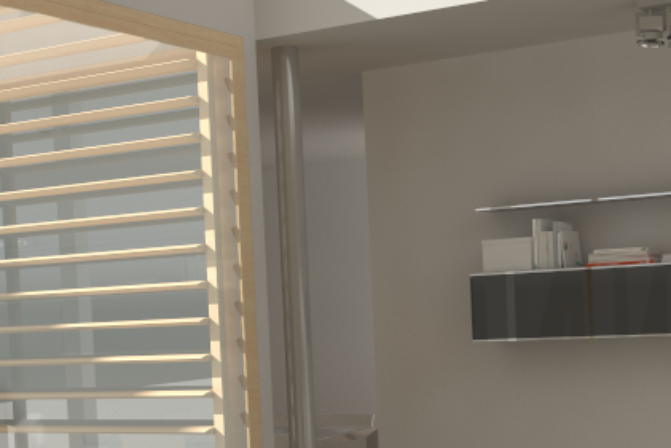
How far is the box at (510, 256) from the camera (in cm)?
645.1
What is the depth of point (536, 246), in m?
6.396
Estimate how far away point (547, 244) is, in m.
6.392
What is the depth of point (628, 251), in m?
6.176
